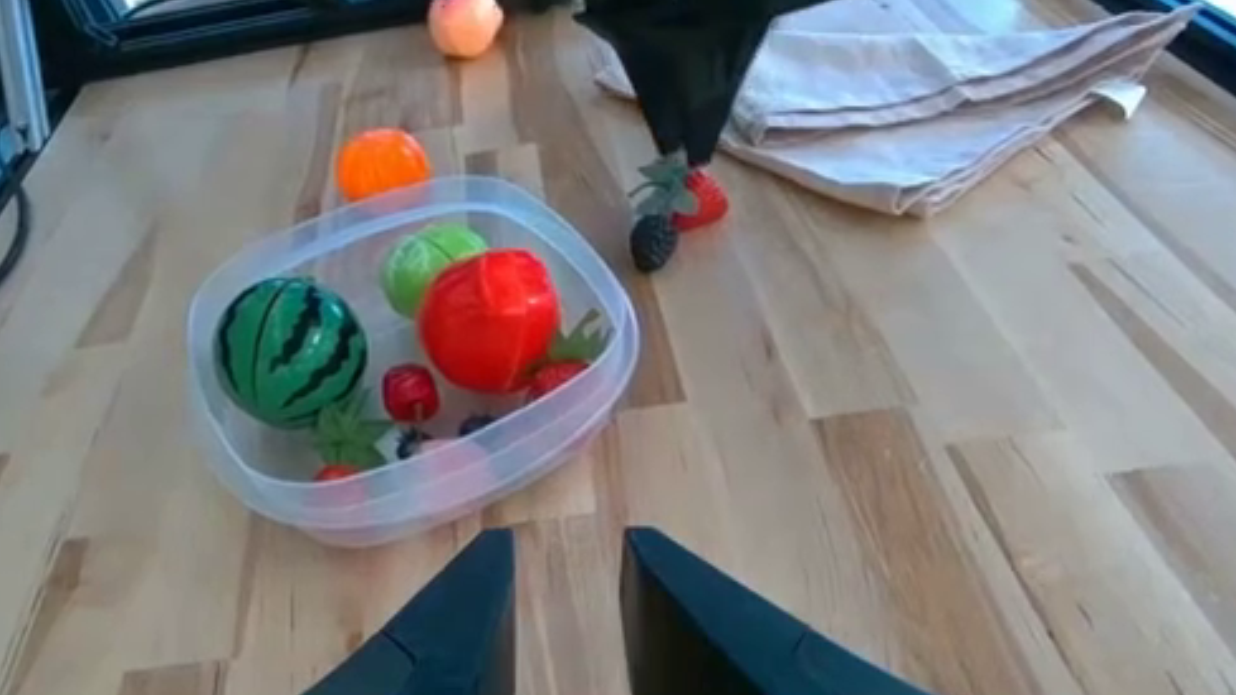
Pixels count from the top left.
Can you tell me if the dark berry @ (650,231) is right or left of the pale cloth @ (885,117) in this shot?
Left

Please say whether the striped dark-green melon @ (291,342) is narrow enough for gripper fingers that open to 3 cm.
No

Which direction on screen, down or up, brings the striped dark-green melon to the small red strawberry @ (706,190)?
Up

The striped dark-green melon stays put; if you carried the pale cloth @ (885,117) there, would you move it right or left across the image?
Left

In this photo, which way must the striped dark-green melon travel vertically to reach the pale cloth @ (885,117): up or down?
Up

